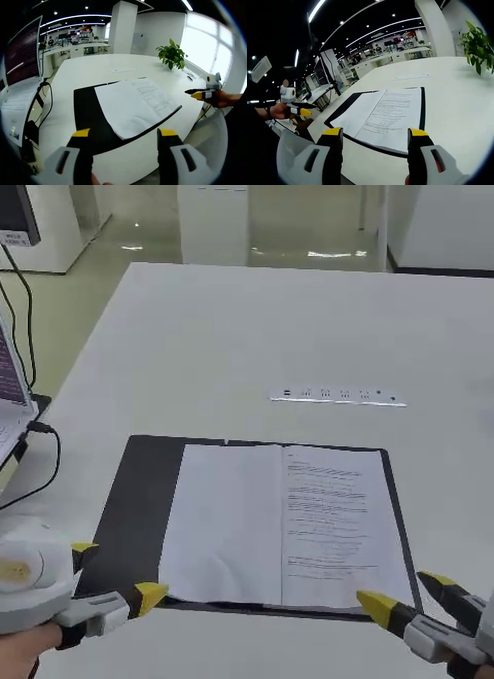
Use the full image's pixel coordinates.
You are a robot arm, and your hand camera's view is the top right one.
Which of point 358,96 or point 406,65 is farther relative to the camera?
point 406,65

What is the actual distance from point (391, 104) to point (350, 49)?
6.016m

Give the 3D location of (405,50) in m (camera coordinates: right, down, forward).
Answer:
(1.156, -1.585, 2.493)

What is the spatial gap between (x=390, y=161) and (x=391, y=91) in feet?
1.064

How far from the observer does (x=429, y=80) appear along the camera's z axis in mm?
371

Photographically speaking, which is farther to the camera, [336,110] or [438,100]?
[336,110]

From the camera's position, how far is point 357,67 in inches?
115.33

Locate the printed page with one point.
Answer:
[394,111]

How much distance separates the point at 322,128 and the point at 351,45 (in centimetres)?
601.0

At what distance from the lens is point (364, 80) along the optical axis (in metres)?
0.826

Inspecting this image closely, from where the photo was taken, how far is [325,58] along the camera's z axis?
3.743m

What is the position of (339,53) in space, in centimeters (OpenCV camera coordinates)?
(-237.4, -283.5, 483.5)

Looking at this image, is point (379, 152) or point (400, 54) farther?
point (400, 54)

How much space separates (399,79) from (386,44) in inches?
221.25

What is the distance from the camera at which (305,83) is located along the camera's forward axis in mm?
1075

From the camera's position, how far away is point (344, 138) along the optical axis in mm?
258

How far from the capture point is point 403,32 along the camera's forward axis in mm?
4881

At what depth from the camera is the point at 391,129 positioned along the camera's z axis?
0.219 m
